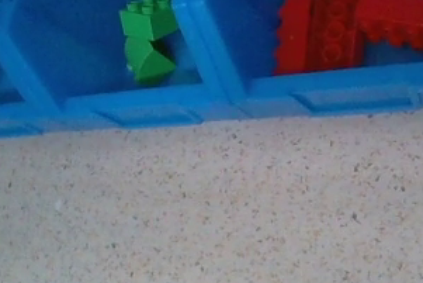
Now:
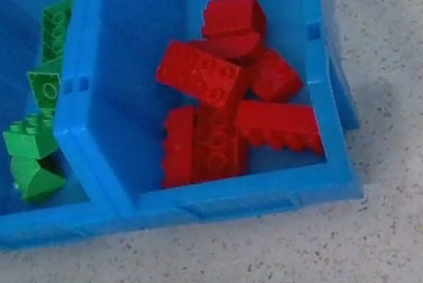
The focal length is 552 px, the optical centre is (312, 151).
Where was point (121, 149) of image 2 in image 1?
[237, 30]
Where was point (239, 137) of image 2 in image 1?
[357, 30]
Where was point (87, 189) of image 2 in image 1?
[201, 69]
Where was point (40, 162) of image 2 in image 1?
[153, 44]
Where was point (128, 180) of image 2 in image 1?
[241, 63]
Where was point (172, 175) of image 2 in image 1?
[284, 64]
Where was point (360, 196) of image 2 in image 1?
out of view
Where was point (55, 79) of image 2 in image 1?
out of view
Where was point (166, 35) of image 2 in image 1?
out of view
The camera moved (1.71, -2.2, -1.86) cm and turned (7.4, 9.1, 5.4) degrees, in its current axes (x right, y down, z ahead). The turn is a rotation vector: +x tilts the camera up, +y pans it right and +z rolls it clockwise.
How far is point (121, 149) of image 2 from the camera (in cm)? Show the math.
Same point in image 1: (237, 30)
Lens distortion: small
With the camera's turn undone = (237, 30) rotated by (-7.4, -9.1, -5.4) degrees = (139, 112)
Parallax in y = 112 - 149 = -37 px
Pixels from centre = 112 - 151 = -39 px
Depth = (focal length · move down - pixels from centre · move ahead) / parallax = (552 · (-2.2) - (-39) · (-1.86)) / (-37) = (-1214.4 - 72.54) / (-37) = -1286.94 / (-37) = 34.8 cm
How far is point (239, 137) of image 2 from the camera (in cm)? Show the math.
Same point in image 1: (357, 30)
Lens distortion: small
With the camera's turn undone = (357, 30) rotated by (-7.4, -9.1, -5.4) degrees = (261, 103)
Parallax in y = 103 - 137 = -34 px
Pixels from centre = 103 - 151 = -48 px
Depth = (focal length · move down - pixels from centre · move ahead) / parallax = (552 · (-2.2) - (-48) · (-1.86)) / (-34) = (-1214.4 - 89.28) / (-34) = -1303.68 / (-34) = 38.3 cm
